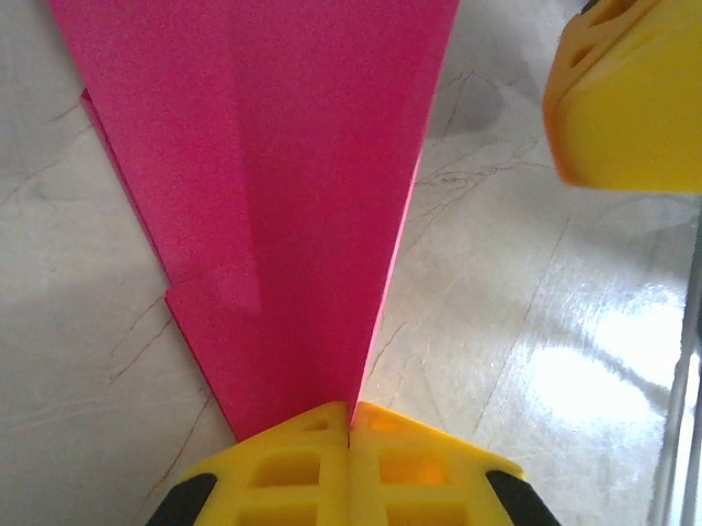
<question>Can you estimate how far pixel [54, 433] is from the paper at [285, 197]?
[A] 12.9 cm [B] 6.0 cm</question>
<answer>B</answer>
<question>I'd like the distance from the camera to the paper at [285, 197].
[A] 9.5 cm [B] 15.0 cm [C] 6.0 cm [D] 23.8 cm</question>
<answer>A</answer>
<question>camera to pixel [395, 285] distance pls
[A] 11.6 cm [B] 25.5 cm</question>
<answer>A</answer>
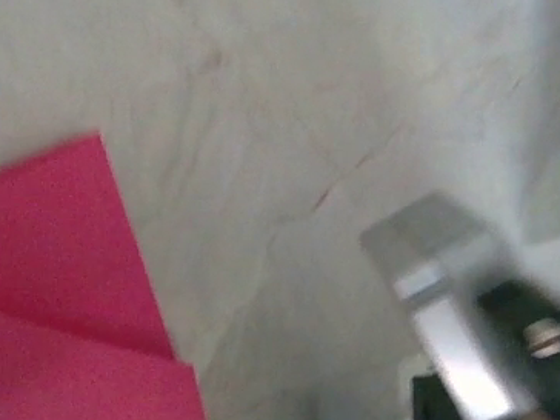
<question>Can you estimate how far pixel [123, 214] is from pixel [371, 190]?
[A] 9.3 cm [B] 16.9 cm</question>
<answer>A</answer>
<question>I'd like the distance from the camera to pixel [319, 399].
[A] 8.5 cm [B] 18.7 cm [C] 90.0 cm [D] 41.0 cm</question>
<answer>B</answer>
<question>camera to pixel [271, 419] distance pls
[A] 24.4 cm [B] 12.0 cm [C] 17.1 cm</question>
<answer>C</answer>
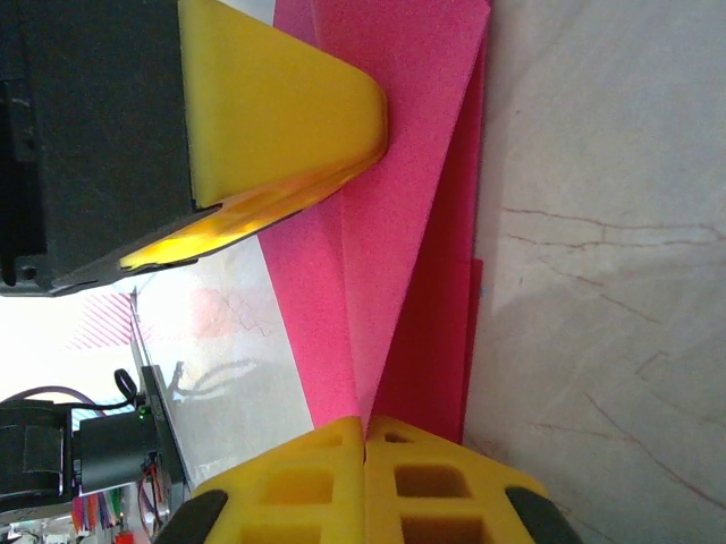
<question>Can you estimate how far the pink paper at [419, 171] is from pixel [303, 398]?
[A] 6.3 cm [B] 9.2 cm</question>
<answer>B</answer>
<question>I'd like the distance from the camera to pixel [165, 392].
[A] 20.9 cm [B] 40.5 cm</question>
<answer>B</answer>
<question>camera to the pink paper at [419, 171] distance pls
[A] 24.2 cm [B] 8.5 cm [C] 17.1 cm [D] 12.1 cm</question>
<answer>B</answer>
